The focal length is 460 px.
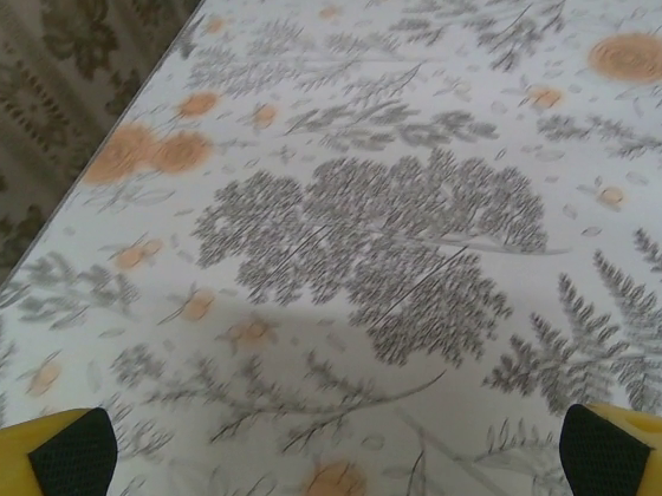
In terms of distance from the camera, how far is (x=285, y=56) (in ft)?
0.936

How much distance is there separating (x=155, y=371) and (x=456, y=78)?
20.8cm

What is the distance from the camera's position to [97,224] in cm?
23.2

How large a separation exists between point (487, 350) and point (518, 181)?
0.082m

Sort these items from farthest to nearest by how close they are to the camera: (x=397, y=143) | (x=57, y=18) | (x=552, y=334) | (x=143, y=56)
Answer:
1. (x=143, y=56)
2. (x=57, y=18)
3. (x=397, y=143)
4. (x=552, y=334)

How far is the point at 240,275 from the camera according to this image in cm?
20.1

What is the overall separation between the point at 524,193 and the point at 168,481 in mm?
182

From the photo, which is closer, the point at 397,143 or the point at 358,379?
the point at 358,379

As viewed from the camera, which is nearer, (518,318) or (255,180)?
(518,318)

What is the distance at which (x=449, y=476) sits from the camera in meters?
0.146

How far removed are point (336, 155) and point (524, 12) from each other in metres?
0.149

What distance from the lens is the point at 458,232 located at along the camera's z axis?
19.6 cm

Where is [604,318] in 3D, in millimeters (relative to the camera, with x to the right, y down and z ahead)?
(99, 26, 166)

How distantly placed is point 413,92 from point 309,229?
10.0cm

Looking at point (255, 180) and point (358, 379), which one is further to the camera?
point (255, 180)

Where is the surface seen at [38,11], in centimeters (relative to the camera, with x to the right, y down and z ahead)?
(-18.2, -14.7, 28.6)

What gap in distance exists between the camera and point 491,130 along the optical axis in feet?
0.735

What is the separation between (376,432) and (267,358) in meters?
0.050

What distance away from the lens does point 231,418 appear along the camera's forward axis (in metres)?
0.167

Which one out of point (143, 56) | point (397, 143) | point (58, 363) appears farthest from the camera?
point (143, 56)

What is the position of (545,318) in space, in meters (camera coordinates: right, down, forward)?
(0.079, 0.026, 0.169)

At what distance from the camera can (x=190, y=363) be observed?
18.2cm

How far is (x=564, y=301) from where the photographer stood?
171 mm
